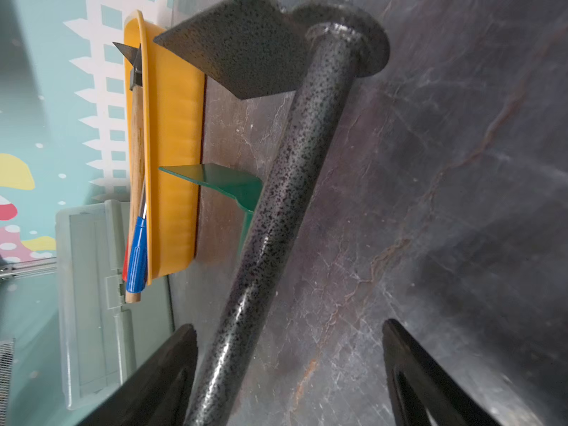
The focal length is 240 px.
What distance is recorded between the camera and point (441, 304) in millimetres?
102

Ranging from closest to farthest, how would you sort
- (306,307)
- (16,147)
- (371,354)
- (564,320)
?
(564,320), (371,354), (306,307), (16,147)

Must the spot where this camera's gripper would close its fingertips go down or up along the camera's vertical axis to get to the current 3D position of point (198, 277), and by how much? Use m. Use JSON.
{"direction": "down", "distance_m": 0.053}

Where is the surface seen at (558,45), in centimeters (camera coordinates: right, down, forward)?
(8.3, -4.7, 6.9)

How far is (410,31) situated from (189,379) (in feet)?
0.53

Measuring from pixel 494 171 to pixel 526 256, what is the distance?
0.03m

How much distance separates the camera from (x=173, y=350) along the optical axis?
0.260ft

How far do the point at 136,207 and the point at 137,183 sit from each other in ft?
0.12

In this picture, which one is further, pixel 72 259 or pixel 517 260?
pixel 72 259

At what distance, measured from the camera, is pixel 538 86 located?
73 mm

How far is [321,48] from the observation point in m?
0.08

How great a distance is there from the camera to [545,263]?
0.08 m

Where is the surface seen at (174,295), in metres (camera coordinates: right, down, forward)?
(-0.270, 0.190, 0.599)

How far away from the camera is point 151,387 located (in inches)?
2.66

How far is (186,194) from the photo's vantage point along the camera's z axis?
33.9cm

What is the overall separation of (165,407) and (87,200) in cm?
80.2

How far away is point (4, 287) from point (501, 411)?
109.4cm

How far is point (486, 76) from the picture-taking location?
0.272ft

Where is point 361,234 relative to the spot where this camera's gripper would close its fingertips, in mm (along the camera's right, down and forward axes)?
(41, -37, 36)

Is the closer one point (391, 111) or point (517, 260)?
point (517, 260)

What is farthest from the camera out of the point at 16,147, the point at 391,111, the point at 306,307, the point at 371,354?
the point at 16,147

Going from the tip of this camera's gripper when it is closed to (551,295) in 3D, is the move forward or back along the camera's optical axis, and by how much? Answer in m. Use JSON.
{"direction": "back", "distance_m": 0.021}

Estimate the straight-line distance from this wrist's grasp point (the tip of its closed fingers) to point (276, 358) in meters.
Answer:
0.14

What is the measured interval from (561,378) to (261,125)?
8.22 inches

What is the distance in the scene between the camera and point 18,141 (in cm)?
51.1

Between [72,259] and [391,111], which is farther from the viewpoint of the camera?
[72,259]

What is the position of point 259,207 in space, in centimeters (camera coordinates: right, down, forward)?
(-0.9, -0.2, 9.0)
